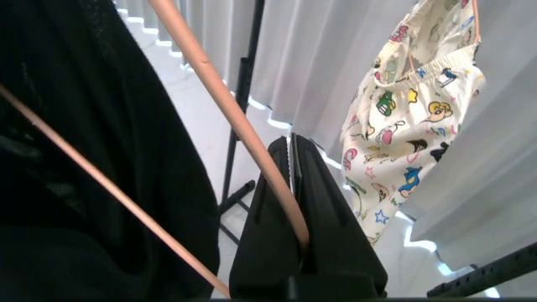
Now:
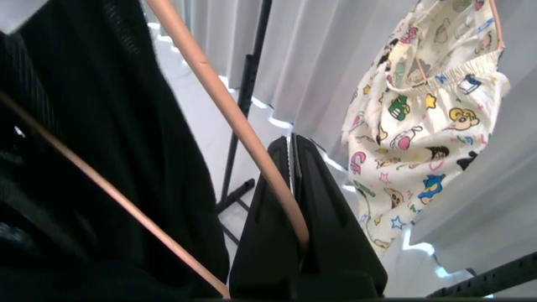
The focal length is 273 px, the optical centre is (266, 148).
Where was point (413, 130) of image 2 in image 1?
[396, 124]
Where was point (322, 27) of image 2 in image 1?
[317, 27]
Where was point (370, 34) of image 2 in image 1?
[364, 33]
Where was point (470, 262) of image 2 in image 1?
[473, 257]
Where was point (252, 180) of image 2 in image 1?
[252, 182]
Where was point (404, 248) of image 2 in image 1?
[406, 245]
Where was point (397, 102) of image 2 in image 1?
[384, 98]
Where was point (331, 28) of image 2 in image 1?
[325, 28]
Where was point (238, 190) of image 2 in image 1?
[239, 192]
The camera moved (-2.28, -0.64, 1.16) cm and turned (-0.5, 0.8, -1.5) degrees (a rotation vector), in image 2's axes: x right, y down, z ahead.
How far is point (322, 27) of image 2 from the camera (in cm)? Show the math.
In image 1: (317, 27)
Lens distortion: small
Without the rotation = (317, 27) rotated by (0.5, -0.8, 1.5) degrees = (316, 26)
Parallax in x = 316 − 322 = -6 px, too small to triangulate
Estimated depth ≈ 128.7 cm
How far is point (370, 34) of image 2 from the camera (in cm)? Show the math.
In image 1: (364, 33)
Lens distortion: small
Without the rotation = (364, 33) rotated by (0.5, -0.8, 1.5) degrees = (363, 33)
Parallax in x = 363 − 370 = -7 px, too small to triangulate
Estimated depth ≈ 115.3 cm
